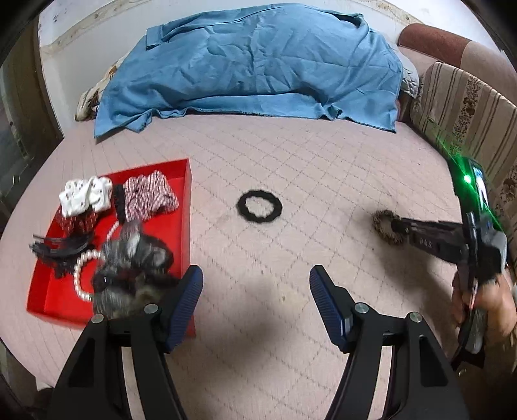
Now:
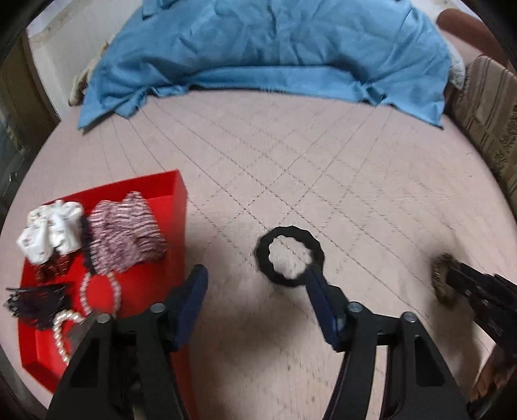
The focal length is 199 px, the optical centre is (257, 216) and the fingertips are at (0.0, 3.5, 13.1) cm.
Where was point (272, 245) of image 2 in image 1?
[247, 200]
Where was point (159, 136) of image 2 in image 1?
[166, 143]
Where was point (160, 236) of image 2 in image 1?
[174, 197]
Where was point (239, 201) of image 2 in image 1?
[226, 179]
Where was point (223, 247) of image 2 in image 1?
[216, 203]
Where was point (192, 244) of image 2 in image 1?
[195, 202]
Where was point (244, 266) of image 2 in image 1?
[229, 212]
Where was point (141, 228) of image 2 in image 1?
[160, 192]
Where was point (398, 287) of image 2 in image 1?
[342, 227]
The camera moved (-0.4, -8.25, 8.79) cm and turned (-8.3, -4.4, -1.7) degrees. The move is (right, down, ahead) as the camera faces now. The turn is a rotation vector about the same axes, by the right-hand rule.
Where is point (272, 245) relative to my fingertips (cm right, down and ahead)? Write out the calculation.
Same point in image 1: (247, 200)
Lens distortion: small
With the camera's turn undone = (247, 200) rotated by (8.3, 4.4, 1.7) degrees = (263, 170)
Parallax in y = 170 - 245 = -75 px
Pixels from centre = 170 - 216 = -46 px
Depth = (focal length * move down - pixels from centre * move ahead) / parallax = (199 * (-8.25) - (-46) * 8.79) / (-75) = (-1641.75 - (-404.34)) / (-75) = -1237.41 / (-75) = 16.5 cm
Right of the camera = (x - centre x) * depth / focal length = (272 - 257) * 16.5 / 199 = 1.2 cm
Down from the camera = (y - centre y) * depth / focal length = (245 - 216) * 16.5 / 199 = 2.4 cm
From the fingertips = (right, down, depth) - fingertips = (1.2, 2.4, 16.5) - (0.0, 3.5, 13.1) = (1.2, -1.1, 3.4) cm
Between the fingers? no
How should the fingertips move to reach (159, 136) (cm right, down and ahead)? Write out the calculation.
Same point in image 1: (166, 143)
Lens distortion: large, but it has little effect on this depth
With the camera's turn undone = (166, 143) rotated by (8.3, 4.4, 1.7) degrees = (181, 109)
Parallax in y = 109 - 136 = -27 px
Pixels from centre = 109 - 216 = -107 px
Depth = (focal length * move down - pixels from centre * move ahead) / parallax = (199 * (-8.25) - (-107) * 8.79) / (-27) = (-1641.75 - (-940.53)) / (-27) = -701.22 / (-27) = 26.0 cm
Right of the camera ≈ -14.9 cm
Down from the camera ≈ -12.3 cm
From the fingertips = (right, down, depth) - fingertips = (-14.9, -12.3, 26.0) - (0.0, 3.5, 13.1) = (-14.9, -15.8, 12.9) cm
Between the fingers? no
